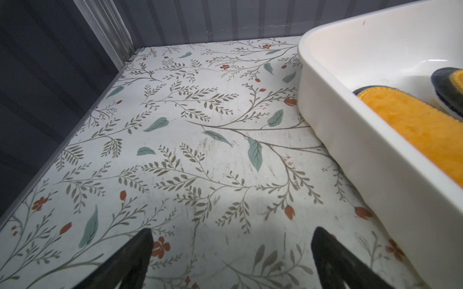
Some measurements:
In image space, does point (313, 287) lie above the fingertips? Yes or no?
No.
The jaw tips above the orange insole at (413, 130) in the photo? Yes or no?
No.
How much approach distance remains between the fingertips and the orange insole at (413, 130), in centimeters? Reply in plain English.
The forward offset of the orange insole at (413, 130) from the gripper's fingertips along the approach axis is 5.5 centimeters.
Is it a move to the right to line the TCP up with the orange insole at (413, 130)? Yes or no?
Yes
